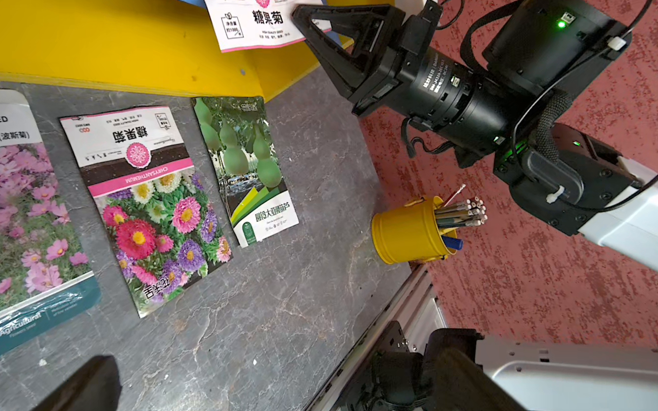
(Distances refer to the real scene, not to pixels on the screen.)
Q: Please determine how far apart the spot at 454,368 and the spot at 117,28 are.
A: Estimated: 374 millimetres.
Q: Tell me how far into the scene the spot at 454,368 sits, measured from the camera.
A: 95 millimetres from the camera.
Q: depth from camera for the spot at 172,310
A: It's roughly 291 millimetres from the lens.
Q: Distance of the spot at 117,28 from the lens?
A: The spot at 117,28 sits about 292 millimetres away.
